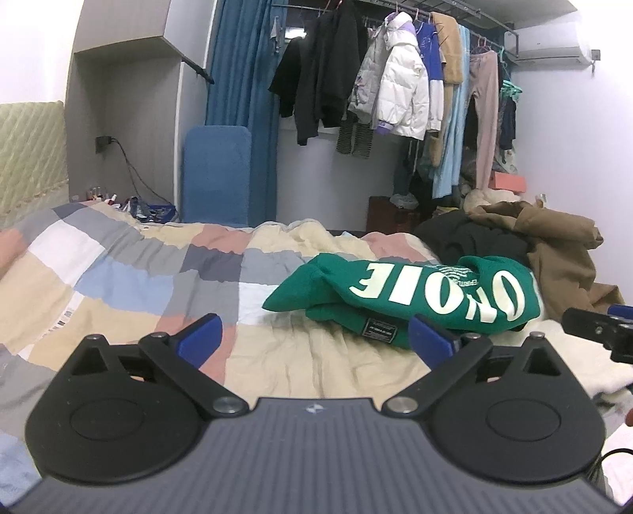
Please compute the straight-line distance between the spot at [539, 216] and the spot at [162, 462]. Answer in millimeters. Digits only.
813
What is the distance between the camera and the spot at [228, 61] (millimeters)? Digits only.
2088
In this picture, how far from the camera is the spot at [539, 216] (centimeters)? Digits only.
59.2
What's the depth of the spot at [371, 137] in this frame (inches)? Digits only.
86.0
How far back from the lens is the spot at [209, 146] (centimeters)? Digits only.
153.1
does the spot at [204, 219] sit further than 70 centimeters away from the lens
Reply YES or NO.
YES.
